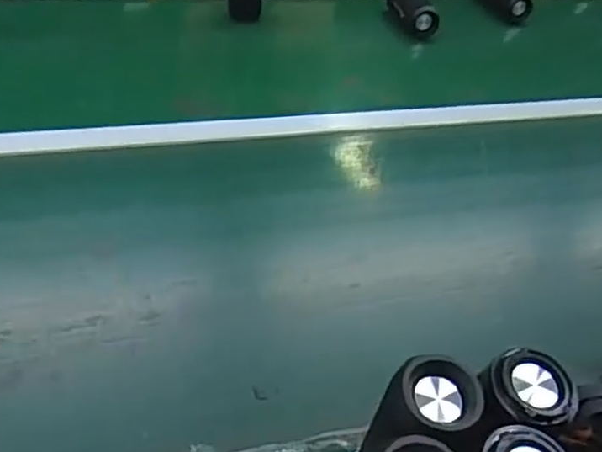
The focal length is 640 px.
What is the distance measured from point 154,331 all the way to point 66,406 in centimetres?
11.6

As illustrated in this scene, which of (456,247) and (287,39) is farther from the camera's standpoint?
(287,39)

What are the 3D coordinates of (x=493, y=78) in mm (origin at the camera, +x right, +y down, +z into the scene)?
(386, -296, 1306)

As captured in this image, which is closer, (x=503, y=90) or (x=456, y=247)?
(x=456, y=247)

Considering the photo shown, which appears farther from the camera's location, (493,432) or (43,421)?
(43,421)

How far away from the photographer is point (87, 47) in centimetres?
119.9

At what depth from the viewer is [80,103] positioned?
1.139 meters

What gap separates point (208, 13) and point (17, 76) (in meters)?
0.471

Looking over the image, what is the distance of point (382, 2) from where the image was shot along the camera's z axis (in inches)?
56.35

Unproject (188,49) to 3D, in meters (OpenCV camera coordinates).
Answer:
(-0.232, -0.364, 1.314)

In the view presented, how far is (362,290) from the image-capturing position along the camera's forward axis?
72.1cm

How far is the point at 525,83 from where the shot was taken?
4.471 ft

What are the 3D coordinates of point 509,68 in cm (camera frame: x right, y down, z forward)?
(44.0, -33.1, 136.9)

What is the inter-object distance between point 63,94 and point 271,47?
1.470 feet

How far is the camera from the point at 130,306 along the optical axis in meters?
0.660

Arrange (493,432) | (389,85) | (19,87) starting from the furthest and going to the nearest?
(389,85), (19,87), (493,432)

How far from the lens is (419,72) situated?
127.9 centimetres

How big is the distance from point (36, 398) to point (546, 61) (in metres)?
1.284

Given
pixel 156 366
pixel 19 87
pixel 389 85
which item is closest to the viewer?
pixel 156 366

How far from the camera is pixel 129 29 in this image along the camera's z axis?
132.9 centimetres

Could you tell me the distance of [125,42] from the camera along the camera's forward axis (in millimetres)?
1280

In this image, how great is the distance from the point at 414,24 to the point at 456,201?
0.628m

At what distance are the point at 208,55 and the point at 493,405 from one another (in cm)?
104.5
